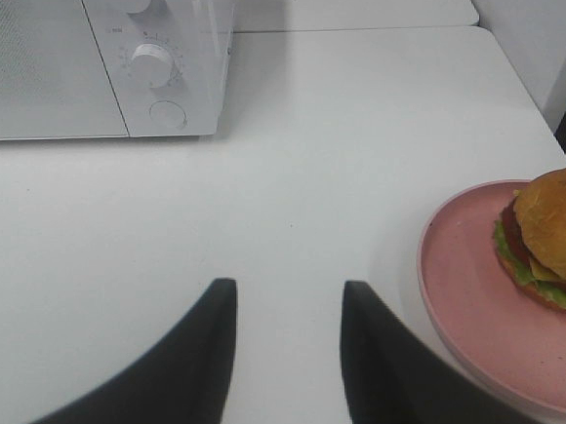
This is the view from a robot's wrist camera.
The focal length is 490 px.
1. I'm trying to figure out if pixel (451, 149) or the pink round plate near (466, 301) is closer to the camera. Which?
The pink round plate near (466, 301).
2. Range to pixel (59, 75)?
0.42 metres.
3. whats closer to the camera pixel (410, 221) or pixel (233, 99)
Pixel (410, 221).
4. depth from camera for pixel (92, 249)
0.40 metres.
5. What's the camera's distance to pixel (517, 152)?
0.45 metres.
6. Say the depth of pixel (228, 220).
0.42 metres.
